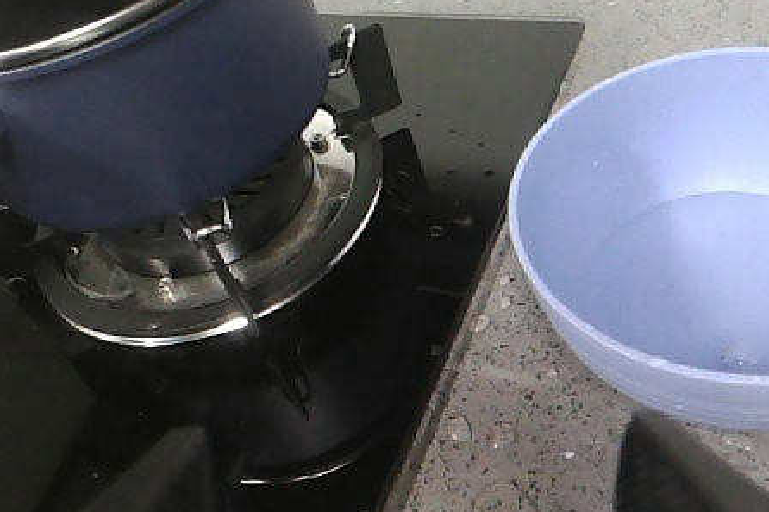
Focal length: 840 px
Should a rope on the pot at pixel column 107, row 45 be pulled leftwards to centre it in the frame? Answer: No
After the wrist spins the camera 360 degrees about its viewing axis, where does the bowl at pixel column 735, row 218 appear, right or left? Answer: Right
